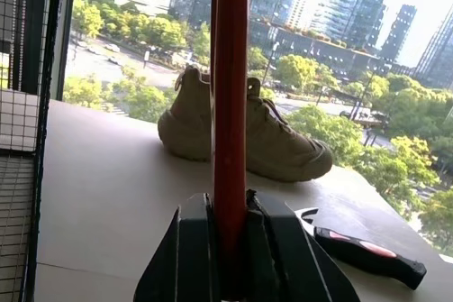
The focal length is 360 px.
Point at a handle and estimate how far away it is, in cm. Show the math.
Pixel: (369, 257)
Endpoints: (363, 270), (373, 244)
Apparent size = √((373 − 363)² + (270 − 244)²) = 28 px
Real size ≈ 3.0 cm
Distance from the camera = focal length × real size ÷ apparent size = 360 × 3.0 ÷ 28 = 38.6 cm
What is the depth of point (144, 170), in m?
0.449
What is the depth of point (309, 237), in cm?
7.0
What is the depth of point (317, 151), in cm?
52.7
